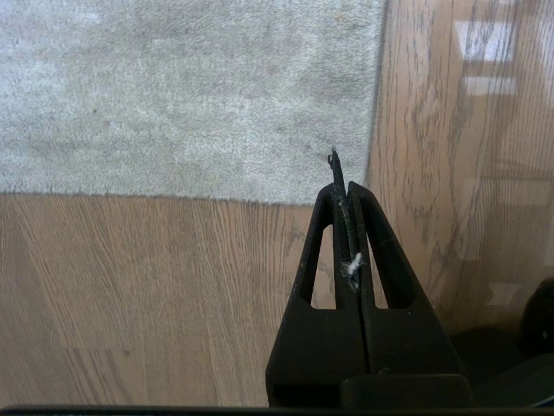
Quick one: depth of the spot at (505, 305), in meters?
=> 0.528 meters
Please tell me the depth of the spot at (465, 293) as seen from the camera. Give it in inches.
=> 20.8 inches
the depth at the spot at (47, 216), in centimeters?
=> 57.2 centimeters
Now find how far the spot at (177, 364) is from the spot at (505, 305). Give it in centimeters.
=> 54.3 centimeters
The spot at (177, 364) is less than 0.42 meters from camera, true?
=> no
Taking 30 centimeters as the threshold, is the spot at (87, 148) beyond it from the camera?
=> yes
